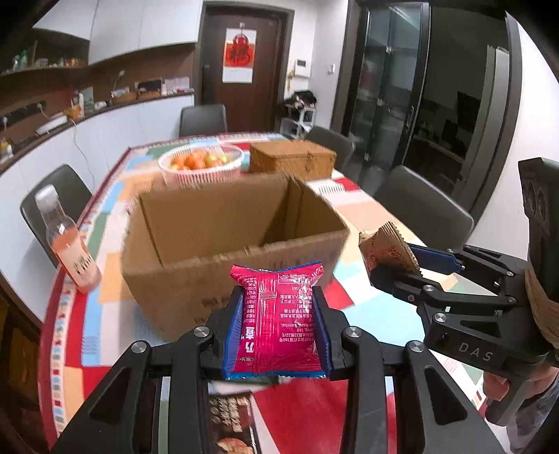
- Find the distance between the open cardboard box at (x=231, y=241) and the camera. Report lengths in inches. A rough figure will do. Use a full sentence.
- The camera sees the open cardboard box at (x=231, y=241) at a depth of 14 inches.
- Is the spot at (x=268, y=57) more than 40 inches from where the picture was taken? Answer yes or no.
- Yes.
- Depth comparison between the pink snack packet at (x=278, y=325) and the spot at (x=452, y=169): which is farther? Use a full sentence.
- Comparing the pink snack packet at (x=278, y=325) with the spot at (x=452, y=169), the object at greater depth is the spot at (x=452, y=169).
